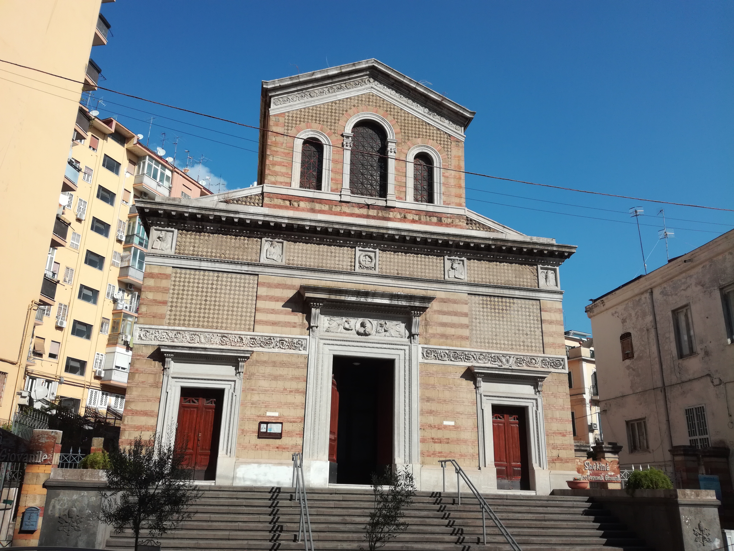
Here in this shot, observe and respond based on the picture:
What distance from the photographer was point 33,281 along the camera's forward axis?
79.3ft

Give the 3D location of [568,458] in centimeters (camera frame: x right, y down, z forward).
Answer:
(623, 568, 1875)

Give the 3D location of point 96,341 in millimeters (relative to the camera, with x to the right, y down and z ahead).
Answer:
(-16507, 4045, 36938)

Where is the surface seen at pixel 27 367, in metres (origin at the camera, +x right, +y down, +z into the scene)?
(-17.12, 4.63, 30.50)

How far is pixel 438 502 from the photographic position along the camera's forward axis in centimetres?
1565

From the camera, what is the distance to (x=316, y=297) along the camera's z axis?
59.7 feet

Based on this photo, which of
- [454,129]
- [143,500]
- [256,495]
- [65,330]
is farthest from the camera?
[65,330]

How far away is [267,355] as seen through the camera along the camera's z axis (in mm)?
17828

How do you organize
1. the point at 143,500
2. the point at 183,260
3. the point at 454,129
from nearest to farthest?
the point at 143,500
the point at 183,260
the point at 454,129

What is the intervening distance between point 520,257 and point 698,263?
24.1ft

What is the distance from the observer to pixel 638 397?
25.1 meters

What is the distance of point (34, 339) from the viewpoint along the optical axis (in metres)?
31.8

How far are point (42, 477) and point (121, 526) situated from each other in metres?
3.30

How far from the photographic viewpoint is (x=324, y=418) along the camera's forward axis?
17.6m

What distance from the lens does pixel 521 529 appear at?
14.7m

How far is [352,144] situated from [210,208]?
5668 millimetres

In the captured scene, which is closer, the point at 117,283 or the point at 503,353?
the point at 503,353

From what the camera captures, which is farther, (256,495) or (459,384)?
(459,384)

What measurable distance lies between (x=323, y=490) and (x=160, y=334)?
21.2ft

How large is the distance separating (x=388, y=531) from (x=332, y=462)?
6.05 m

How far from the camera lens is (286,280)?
18.7 meters

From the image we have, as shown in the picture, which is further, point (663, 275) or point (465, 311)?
point (663, 275)

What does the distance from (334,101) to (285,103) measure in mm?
1762
